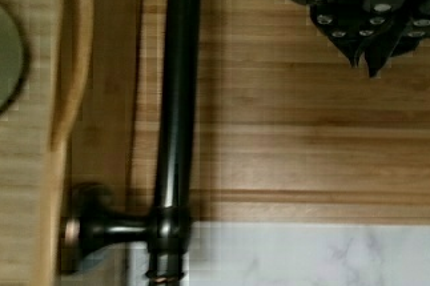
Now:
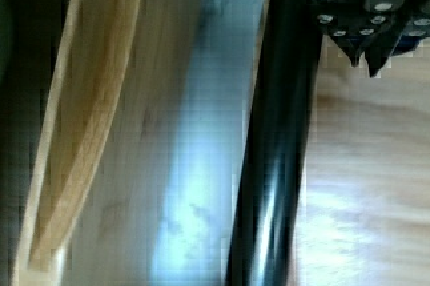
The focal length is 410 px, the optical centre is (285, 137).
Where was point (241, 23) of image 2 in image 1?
out of view
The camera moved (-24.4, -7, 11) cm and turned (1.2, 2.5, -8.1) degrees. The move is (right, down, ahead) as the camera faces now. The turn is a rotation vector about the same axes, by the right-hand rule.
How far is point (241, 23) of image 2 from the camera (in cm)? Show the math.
Same point in image 1: out of view, so can't triangulate
Depth by eye: about 21.2 cm
